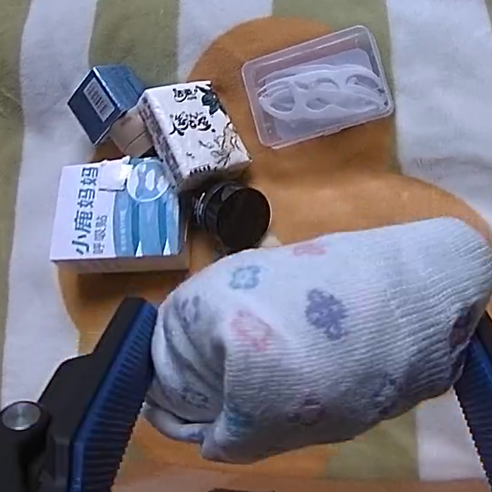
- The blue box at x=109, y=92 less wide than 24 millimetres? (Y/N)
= N
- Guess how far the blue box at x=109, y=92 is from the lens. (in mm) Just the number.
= 320
